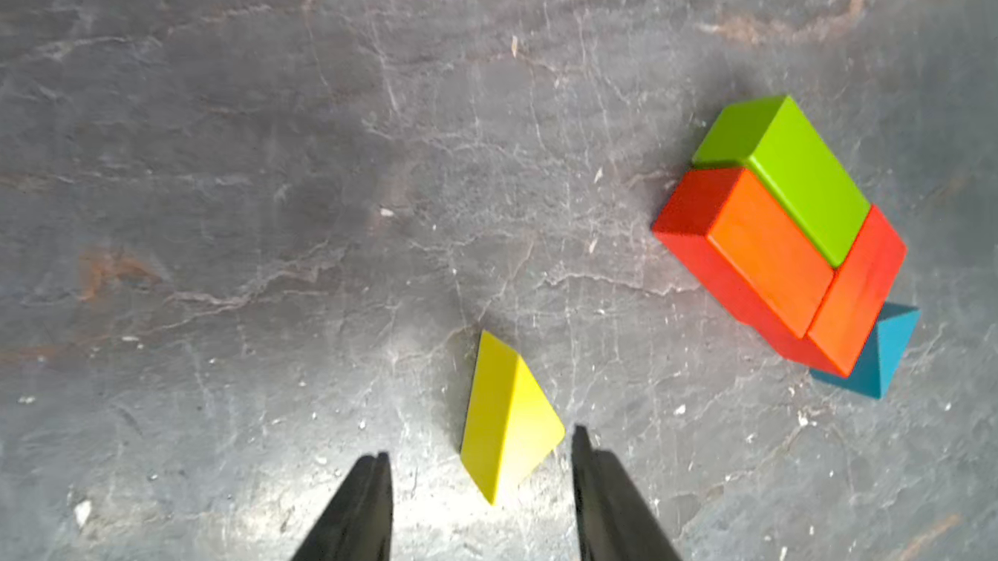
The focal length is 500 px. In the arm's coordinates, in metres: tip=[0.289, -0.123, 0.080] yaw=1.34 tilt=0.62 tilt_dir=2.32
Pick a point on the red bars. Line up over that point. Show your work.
Red bars: at (762, 269)
Where the gripper would land: (398, 383)
Offset right in the picture ≈ 0.122 m
Offset up in the picture ≈ 0.033 m
Picture right, in the arm's axes = (cos(yaw), sin(yaw)) = (cos(1.34), sin(1.34)) = (0.229, 0.973)
Picture up, in the arm's axes = (-sin(yaw), cos(yaw)) = (-0.973, 0.229)
Move = offset right × picture right + offset up × picture up = 0.122 × (0.229, 0.973) + 0.033 × (-0.973, 0.229) = (-0.004, 0.126) m
Target = tip + move = (0.289, -0.123) + (-0.004, 0.126) = (0.285, 0.003) m
Distance to move = √((-0.004)² + 0.126²) = 0.126 m
Already lined up (within 0.02 m)? 0.126 ≥ 0.02, so no
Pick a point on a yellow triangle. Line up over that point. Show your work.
Yellow triangle: at (509, 421)
Where the gripper would land: (398, 383)
Offset right in the picture ≈ 0.027 m
Offset up in the picture ≈ -0.007 m
Picture right, in the arm's axes = (cos(yaw), sin(yaw)) = (cos(1.34), sin(1.34)) = (0.229, 0.973)
Picture up, in the arm's axes = (-sin(yaw), cos(yaw)) = (-0.973, 0.229)
Move = offset right × picture right + offset up × picture up = 0.027 × (0.229, 0.973) + (-0.007) × (-0.973, 0.229) = (0.013, 0.025) m
Target = tip + move = (0.289, -0.123) + (0.013, 0.025) = (0.302, -0.098) m
Distance to move = √(0.013² + 0.025²) = 0.028 m
Already lined up (within 0.02 m)? 0.028 ≥ 0.02, so no
